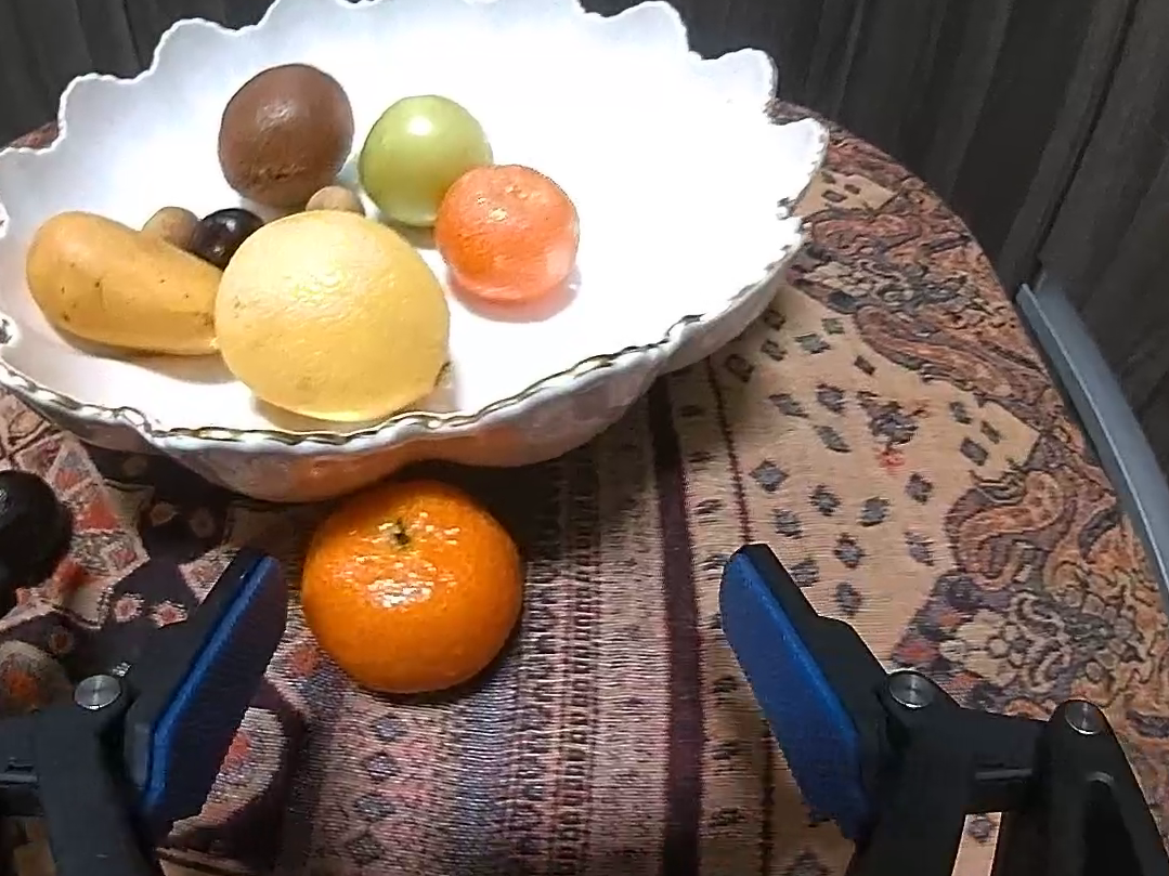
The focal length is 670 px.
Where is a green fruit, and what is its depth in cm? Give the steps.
Pixel: (423, 142)
Opposite edges: (375, 202), (464, 109)
Size in pixels = sqrt((464 - 375)^2 + (202 - 109)^2) = 129 px
Physical size: about 4.4 cm
Depth = focal length * physical size / size in pixels = 670 * 4.4 / 129 = 22.9 cm
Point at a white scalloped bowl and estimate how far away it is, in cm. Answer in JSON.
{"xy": [682, 175], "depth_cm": 23.1}
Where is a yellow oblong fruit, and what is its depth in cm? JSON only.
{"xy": [332, 317], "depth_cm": 15.0}
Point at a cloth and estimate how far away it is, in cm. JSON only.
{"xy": [585, 840], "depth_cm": 11.2}
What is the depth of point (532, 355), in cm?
20.0
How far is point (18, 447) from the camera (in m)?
0.18
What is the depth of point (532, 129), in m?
0.28
